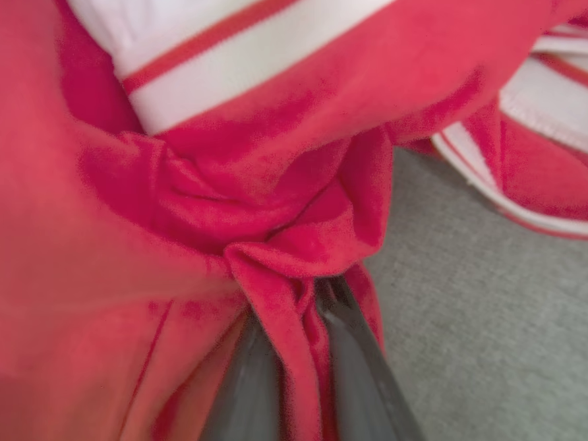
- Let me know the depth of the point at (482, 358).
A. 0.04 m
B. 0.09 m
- B. 0.09 m
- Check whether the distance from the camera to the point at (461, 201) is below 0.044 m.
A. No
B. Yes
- A. No
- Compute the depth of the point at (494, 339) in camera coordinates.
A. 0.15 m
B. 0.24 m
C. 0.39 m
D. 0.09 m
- D. 0.09 m
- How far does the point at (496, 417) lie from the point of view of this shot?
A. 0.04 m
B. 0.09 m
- B. 0.09 m
